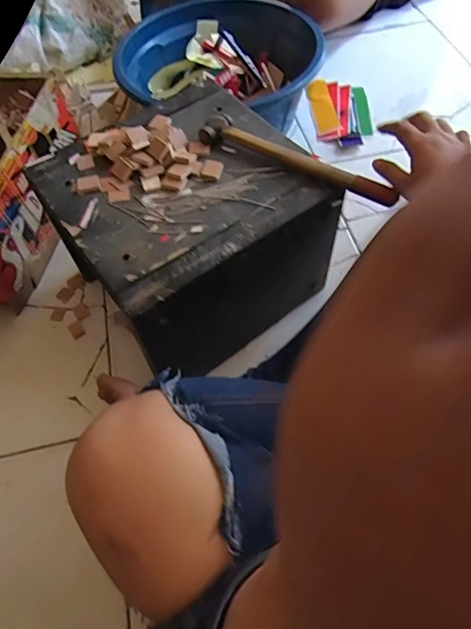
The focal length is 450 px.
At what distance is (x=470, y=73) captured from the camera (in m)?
0.92

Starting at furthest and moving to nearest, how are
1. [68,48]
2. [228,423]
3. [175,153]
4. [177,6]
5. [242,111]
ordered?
[68,48] → [177,6] → [242,111] → [175,153] → [228,423]

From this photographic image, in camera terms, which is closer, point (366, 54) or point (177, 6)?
point (177, 6)

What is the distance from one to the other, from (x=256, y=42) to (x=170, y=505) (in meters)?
0.89

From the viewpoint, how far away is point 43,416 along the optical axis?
587mm

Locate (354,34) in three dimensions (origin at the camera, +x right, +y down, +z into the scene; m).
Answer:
(0.271, -0.636, 1.016)

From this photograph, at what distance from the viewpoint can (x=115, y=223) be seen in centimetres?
48.1

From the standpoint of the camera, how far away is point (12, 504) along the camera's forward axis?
0.54 m

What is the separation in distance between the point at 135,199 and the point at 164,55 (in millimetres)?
549

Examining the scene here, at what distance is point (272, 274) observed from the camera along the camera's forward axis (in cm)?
55.4

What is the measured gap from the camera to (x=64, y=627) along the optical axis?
1.603ft

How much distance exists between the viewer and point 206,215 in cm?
47.8

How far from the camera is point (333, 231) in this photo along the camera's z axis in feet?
1.79

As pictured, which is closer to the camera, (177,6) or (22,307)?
(22,307)

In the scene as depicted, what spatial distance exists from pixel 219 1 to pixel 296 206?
629 mm

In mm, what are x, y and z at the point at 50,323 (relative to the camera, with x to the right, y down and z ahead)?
(-274, 13, 665)

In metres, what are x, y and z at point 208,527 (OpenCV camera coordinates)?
(-0.020, 0.158, 0.331)

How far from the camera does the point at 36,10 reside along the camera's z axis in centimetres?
96.6

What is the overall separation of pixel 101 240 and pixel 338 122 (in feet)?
1.87

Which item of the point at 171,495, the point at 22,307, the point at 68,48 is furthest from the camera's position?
the point at 68,48

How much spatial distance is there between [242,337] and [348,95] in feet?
1.89

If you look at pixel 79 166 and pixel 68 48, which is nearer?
pixel 79 166

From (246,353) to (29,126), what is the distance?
0.45 meters
